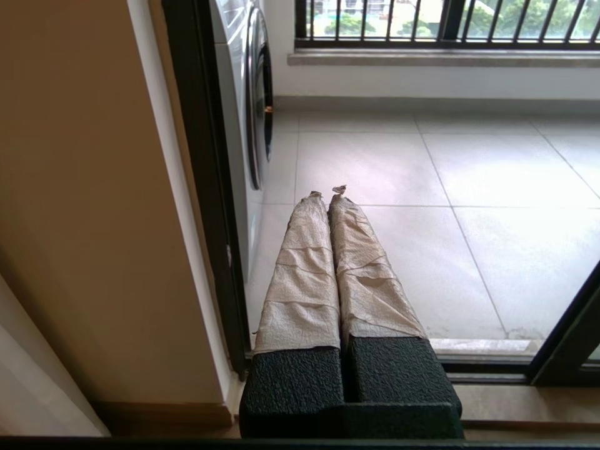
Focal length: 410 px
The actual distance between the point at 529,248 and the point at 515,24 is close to 1.51 meters.
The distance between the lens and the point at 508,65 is 2.17 meters.
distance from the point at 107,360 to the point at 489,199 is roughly 1.48 meters
